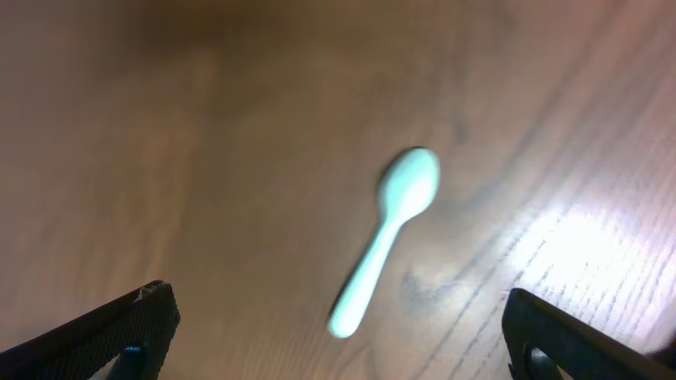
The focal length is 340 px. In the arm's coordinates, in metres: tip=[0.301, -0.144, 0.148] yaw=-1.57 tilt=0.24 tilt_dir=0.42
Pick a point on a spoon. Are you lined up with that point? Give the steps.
Spoon: pixel (409, 185)
Where the gripper would land: (358, 192)
Gap right in the picture ≈ 0.036 m
Gap up in the picture ≈ 0.006 m
Picture right, in the arm's axes = (cos(yaw), sin(yaw)) = (cos(-1.57), sin(-1.57)) = (0.001, -1.000)
Picture up, in the arm's axes = (-sin(yaw), cos(yaw)) = (1.000, 0.001)
Move = gap right * picture right + gap up * picture up = 0.036 * (0.001, -1.000) + 0.006 * (1.000, 0.001) = (0.006, -0.036) m
Goal = tip + move = (0.301, -0.144) + (0.006, -0.036) = (0.307, -0.180) m
Length of the move = sqrt(0.006^2 + (-0.036)^2) = 0.036 m
Lined up (within 0.02 m)? 0.036 >= 0.02, so no
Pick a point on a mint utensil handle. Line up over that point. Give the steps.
Mint utensil handle: pixel (357, 291)
Where the gripper would land: (358, 192)
Gap right in the picture ≈ 0.001 m
Gap up in the picture ≈ -0.079 m
Picture right, in the arm's axes = (cos(yaw), sin(yaw)) = (cos(-1.57), sin(-1.57)) = (0.001, -1.000)
Picture up, in the arm's axes = (-sin(yaw), cos(yaw)) = (1.000, 0.001)
Move = gap right * picture right + gap up * picture up = 0.001 * (0.001, -1.000) + (-0.079) * (1.000, 0.001) = (-0.079, -0.001) m
Goal = tip + move = (0.301, -0.144) + (-0.079, -0.001) = (0.222, -0.145) m
Length of the move = sqrt((-0.079)^2 + (-0.001)^2) = 0.079 m
Lined up to begin with (within 0.02 m)? 0.079 >= 0.02, so no
